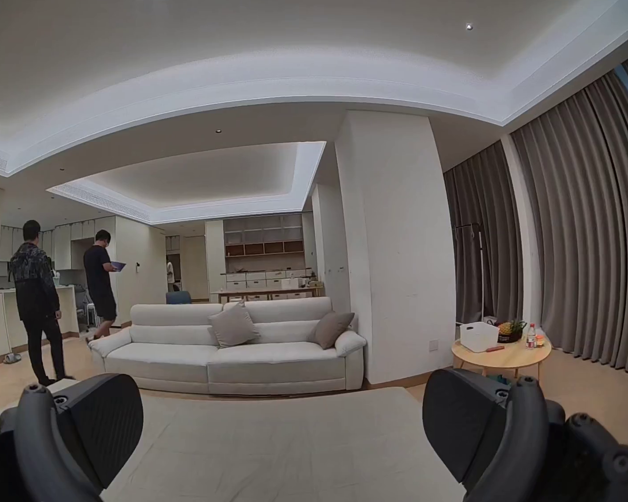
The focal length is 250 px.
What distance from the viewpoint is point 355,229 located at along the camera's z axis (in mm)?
2123

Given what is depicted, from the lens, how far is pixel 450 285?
196.7cm

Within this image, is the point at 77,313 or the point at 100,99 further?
the point at 77,313

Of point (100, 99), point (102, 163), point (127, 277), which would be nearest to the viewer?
point (100, 99)

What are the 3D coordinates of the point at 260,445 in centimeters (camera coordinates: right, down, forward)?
(-16.4, 68.6, 70.0)

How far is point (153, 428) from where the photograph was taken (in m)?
0.694

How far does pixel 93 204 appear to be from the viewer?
10.272ft

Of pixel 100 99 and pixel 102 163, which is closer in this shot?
pixel 100 99

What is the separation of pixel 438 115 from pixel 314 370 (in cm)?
249.8

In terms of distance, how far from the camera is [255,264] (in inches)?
212.96

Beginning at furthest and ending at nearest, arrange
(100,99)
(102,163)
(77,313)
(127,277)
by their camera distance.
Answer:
(127,277) → (77,313) → (102,163) → (100,99)

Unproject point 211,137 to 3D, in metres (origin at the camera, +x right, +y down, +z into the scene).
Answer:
(-0.943, -1.088, 2.099)

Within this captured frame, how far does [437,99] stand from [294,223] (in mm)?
4018

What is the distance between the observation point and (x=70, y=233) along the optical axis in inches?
149.67

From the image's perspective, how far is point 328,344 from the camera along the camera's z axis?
2.082 meters

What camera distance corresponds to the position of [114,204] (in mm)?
3704

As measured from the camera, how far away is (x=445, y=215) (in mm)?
1994

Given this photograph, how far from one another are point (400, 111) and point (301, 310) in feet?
6.939

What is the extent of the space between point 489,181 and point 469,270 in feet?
4.136

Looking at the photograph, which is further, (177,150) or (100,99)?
(177,150)

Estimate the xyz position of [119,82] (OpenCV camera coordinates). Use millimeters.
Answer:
(-1546, -1439, 1348)

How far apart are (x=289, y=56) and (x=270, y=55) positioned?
15.3cm

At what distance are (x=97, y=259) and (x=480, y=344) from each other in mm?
4091
